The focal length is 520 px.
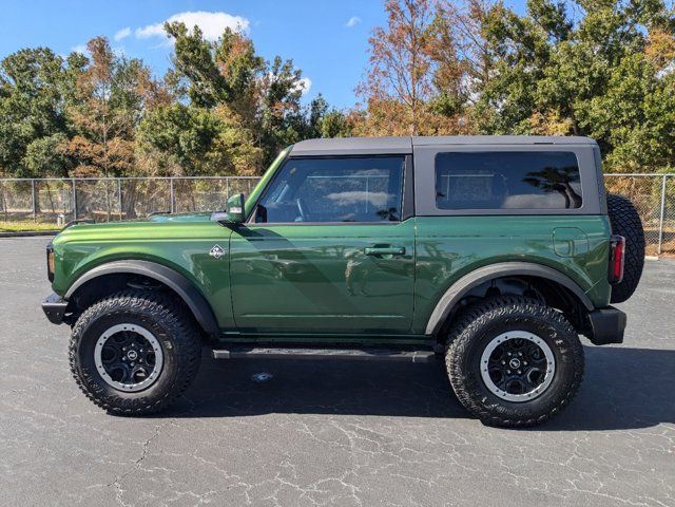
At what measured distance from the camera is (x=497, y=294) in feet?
12.9

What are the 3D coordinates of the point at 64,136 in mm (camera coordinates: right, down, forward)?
(-15681, -6703, 29812)

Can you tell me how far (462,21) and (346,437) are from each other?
22461mm

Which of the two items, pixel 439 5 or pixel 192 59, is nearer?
pixel 439 5

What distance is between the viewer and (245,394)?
430 cm

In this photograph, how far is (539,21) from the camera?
20.7 metres

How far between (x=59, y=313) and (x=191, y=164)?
75.3ft

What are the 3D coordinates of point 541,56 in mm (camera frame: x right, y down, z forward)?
(7899, -7614, 20062)

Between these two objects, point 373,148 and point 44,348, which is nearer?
point 373,148

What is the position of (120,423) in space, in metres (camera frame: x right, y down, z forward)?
(-1.57, 1.22, 3.75)

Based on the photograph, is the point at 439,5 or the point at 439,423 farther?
the point at 439,5

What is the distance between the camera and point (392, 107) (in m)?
20.2

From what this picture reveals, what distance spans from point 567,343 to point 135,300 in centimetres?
309

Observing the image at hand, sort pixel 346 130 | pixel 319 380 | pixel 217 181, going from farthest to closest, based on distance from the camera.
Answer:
pixel 346 130
pixel 217 181
pixel 319 380

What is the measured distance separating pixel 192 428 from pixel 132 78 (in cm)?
3060

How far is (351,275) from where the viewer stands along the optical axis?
369cm

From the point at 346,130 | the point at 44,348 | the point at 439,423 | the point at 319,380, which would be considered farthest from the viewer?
the point at 346,130

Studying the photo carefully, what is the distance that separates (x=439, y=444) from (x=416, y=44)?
18.2 meters

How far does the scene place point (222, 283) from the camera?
12.4ft

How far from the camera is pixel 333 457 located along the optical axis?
3.25 m

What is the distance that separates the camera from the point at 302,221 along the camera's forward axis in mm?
3852

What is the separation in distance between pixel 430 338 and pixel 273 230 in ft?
4.64

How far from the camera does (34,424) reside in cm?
370
